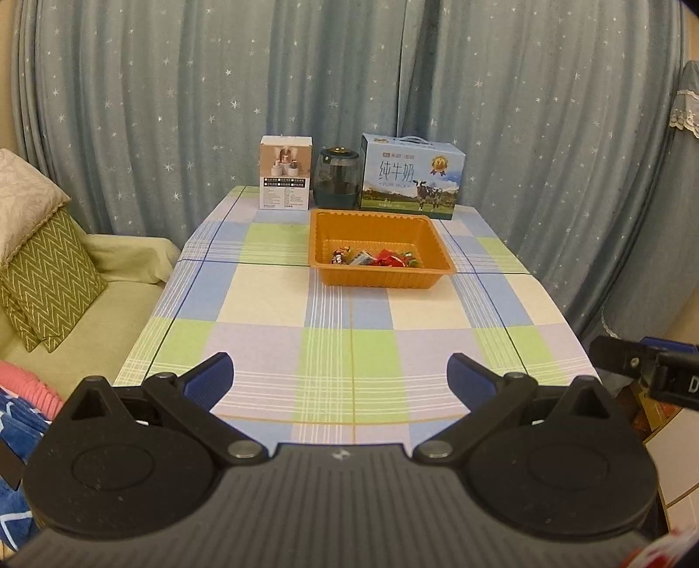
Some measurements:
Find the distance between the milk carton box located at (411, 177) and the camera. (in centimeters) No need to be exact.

83

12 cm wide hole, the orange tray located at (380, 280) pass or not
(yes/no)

No

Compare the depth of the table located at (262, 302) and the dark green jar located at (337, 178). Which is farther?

dark green jar

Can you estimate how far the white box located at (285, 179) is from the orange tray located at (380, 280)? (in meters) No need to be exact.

0.40

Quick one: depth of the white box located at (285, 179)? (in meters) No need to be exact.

0.82

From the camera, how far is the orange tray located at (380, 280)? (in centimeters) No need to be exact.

60

